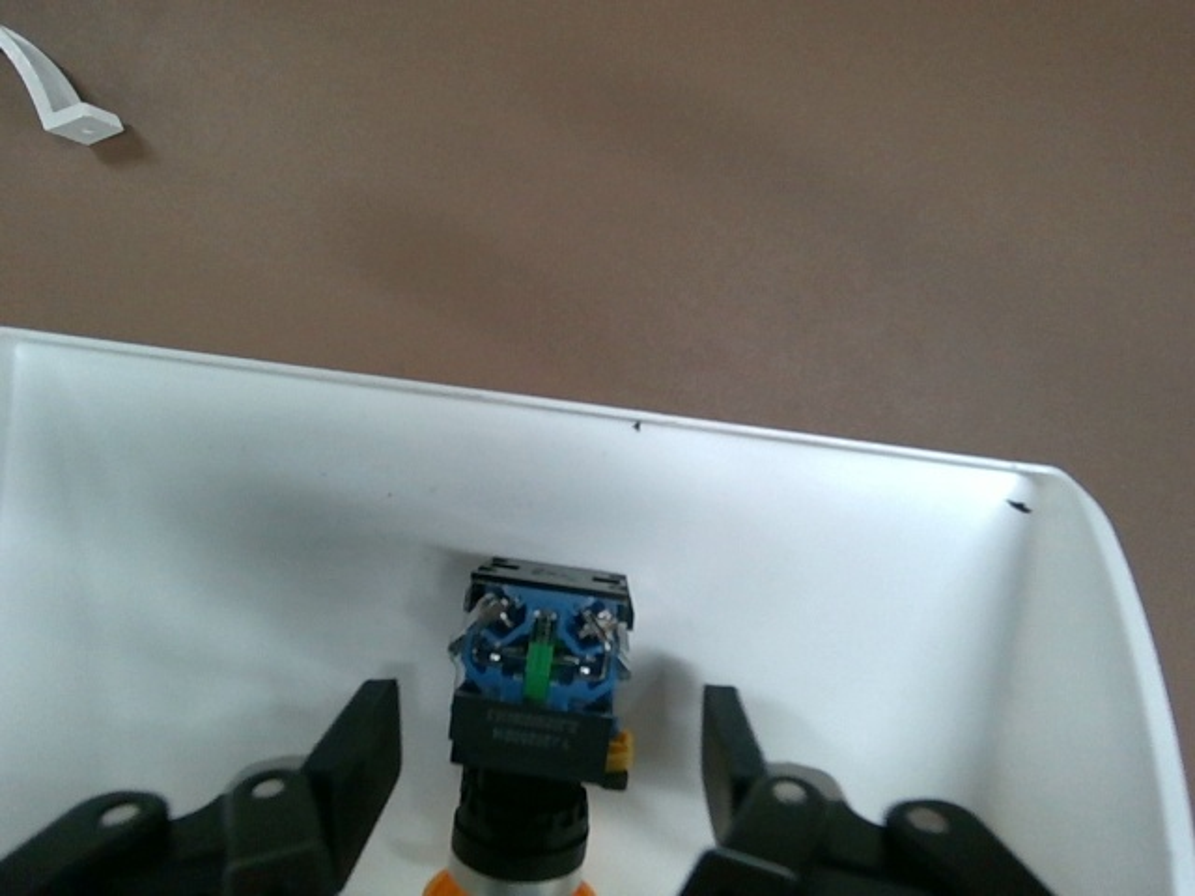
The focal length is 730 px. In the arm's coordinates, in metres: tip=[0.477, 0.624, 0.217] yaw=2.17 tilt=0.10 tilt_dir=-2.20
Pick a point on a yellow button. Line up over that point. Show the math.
Yellow button: at (536, 702)
Going straight down, the gripper lands at: (554, 713)
Error right in the image ≈ -0.001 m
Error up in the image ≈ 0.011 m
Image right, in the arm's axes = (cos(yaw), sin(yaw)) = (cos(2.17), sin(2.17)) = (-0.564, 0.826)
Image up, in the arm's axes = (-sin(yaw), cos(yaw)) = (-0.826, -0.564)
Move = error right × image right + error up × image up = -0.001 × (-0.564, 0.826) + 0.011 × (-0.826, -0.564) = (-0.009, -0.007) m
Goal = tip + move = (0.477, 0.624) + (-0.009, -0.007) = (0.468, 0.617) m
Length of the move = √((-0.009)² + (-0.007)²) = 0.011 m
Lined up to begin with (within 0.02 m)? 0.011 < 0.02, so yes
